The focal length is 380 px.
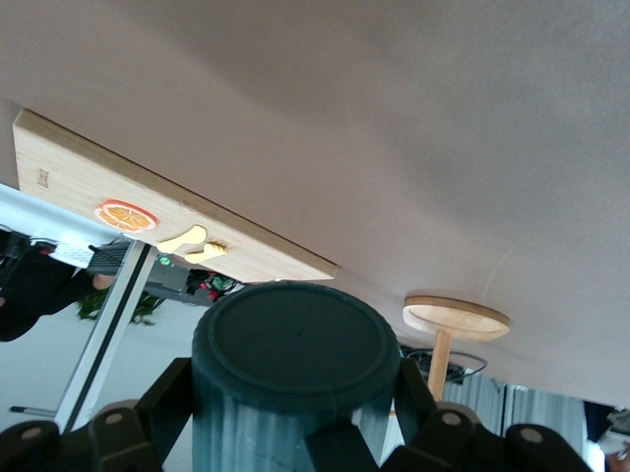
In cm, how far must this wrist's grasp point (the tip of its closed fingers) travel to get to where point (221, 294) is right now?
65.6

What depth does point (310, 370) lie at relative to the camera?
0.395 feet

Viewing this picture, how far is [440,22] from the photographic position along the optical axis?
0.134 metres

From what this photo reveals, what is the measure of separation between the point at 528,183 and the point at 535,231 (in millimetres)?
62

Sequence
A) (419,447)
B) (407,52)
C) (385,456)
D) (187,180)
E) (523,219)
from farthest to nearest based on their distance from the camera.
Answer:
1. (385,456)
2. (187,180)
3. (523,219)
4. (407,52)
5. (419,447)

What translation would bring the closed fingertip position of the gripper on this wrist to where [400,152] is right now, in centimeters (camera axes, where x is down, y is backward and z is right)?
(-11.1, -4.9, 5.6)

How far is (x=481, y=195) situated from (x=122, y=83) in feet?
0.740

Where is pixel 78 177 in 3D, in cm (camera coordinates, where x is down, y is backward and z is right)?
(-5.8, -35.1, -22.2)

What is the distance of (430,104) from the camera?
17.3cm

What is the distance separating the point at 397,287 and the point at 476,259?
16.7cm

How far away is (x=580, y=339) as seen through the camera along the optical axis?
0.481 meters

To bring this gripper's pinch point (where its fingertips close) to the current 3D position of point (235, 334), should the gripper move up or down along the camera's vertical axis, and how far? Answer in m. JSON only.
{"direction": "up", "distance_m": 0.029}

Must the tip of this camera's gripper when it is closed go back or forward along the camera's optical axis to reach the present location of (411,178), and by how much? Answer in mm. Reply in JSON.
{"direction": "forward", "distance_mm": 70}

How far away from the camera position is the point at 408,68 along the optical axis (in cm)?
15.7

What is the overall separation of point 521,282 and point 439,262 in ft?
0.251

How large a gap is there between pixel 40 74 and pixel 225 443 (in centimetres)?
25.3

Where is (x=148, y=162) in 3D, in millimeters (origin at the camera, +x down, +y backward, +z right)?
(-65, -319, -143)

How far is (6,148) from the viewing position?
0.384m

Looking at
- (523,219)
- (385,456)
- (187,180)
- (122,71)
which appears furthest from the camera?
(385,456)

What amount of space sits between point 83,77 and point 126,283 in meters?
0.422

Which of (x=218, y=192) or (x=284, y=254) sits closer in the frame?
(x=218, y=192)

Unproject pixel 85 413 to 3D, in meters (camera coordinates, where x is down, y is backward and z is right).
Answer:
(0.250, -0.545, -0.336)

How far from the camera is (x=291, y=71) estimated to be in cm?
17.8

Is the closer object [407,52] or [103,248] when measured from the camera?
[407,52]

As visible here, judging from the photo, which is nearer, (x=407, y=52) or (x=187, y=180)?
(x=407, y=52)

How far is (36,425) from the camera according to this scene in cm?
10.1

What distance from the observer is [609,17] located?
11.8cm
